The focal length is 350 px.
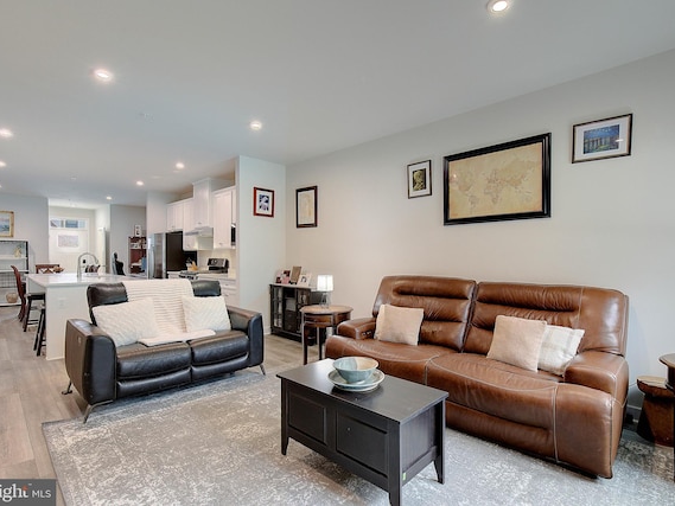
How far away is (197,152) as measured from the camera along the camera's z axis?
4882mm

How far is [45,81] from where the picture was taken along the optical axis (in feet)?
9.60

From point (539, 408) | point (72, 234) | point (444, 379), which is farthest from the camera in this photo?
point (72, 234)

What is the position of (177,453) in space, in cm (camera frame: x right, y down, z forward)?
(-98, 124, 222)

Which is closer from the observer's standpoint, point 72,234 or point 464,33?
point 464,33

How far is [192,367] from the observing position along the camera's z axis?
3166 mm

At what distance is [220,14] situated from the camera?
209cm

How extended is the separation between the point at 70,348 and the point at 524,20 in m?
4.12

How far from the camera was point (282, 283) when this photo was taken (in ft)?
17.2

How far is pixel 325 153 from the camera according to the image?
4.94 meters

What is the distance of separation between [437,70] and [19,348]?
5795mm

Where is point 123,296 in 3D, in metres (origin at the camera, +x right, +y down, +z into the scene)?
(-1.96, 0.41, 3.34)

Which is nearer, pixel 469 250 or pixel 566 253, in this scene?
pixel 566 253

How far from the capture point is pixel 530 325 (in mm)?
2491

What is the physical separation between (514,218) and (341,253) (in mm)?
2298

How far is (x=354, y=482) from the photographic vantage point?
6.17 ft

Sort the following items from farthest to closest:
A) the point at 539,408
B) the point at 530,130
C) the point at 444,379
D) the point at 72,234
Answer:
the point at 72,234 → the point at 530,130 → the point at 444,379 → the point at 539,408

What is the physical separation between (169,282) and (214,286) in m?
0.45

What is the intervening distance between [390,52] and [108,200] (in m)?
9.38

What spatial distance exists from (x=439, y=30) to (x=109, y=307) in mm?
3349

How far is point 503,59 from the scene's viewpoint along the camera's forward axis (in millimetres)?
2492

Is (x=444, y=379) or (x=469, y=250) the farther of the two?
(x=469, y=250)

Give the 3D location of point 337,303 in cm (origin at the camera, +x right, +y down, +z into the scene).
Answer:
(1, 70, 478)
